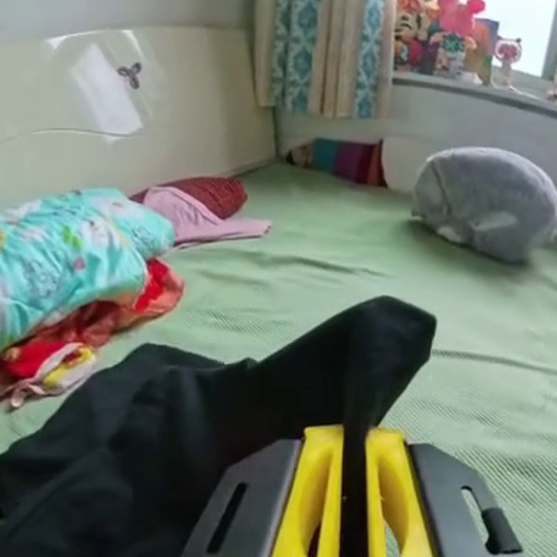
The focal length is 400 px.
In camera coordinates, the point at [84, 301] has a depth of 25 inches.
Along the depth axis, the point at [459, 199] lies beyond the point at [82, 372] by 15 inches.
Between the point at [449, 231] and the point at [484, 127], the object deeper in the scene is the point at [484, 127].
The point at [249, 131] has a depth from the camera of 60 inches.
Looking through the camera, the point at [409, 104] is about 52 inches away.
The distance from the point at [249, 131] to the point at [82, 372] is 46 inches.
Straight-line distance, the point at [84, 301] to the point at [449, 231]: 34 inches.
